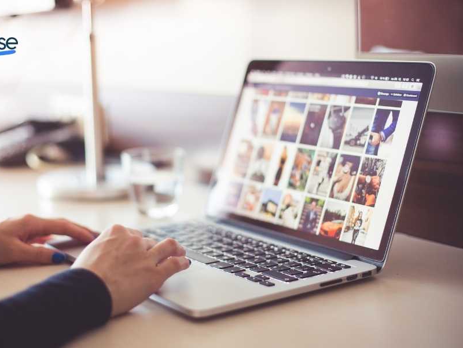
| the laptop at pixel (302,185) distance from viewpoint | 99.8 centimeters |
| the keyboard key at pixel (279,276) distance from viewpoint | 86.7 centimeters |
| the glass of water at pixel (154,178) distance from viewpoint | 116.1 centimeters |
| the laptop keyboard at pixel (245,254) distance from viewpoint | 93.3 centimeters |
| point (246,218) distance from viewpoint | 104.4 centimeters |
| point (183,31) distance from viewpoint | 146.4 centimeters |
